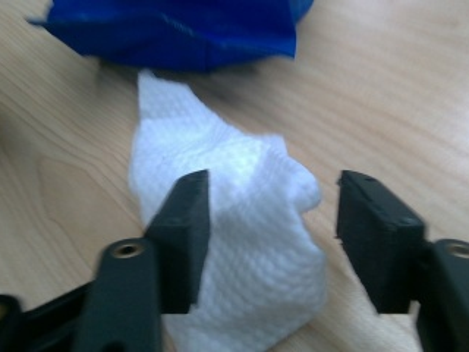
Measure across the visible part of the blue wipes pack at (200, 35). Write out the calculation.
Actual span ≈ 10.7 cm
Endpoints: (54, 35), (295, 35)
Span in the image = 295 - 54 = 241 px
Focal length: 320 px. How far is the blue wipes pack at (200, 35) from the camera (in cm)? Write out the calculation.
Depth = focal length · actual span / span in the image = 320 · 10.7 / 241 = 14.2 cm
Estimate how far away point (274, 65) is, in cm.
17.6
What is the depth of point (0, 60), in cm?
18.4
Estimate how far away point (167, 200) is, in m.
0.079
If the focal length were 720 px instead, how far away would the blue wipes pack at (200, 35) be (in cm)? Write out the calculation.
Depth = focal length · actual span / span in the image = 720 · 10.7 / 241 = 32.0 cm
